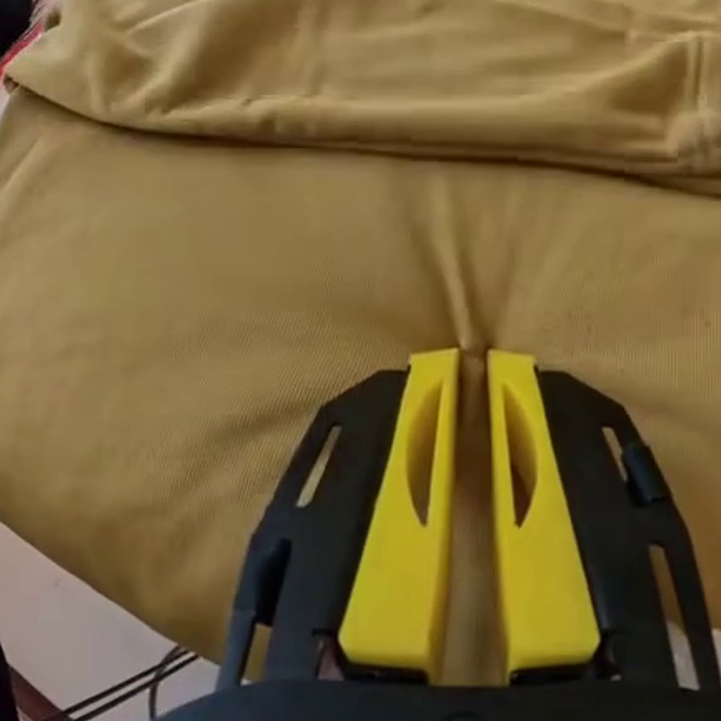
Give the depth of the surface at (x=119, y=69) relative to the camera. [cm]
Around 25.9 centimetres
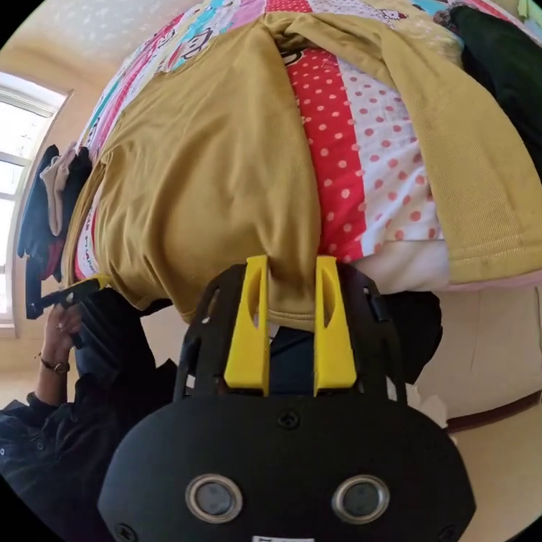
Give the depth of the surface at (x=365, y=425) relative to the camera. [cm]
Around 4.1 centimetres
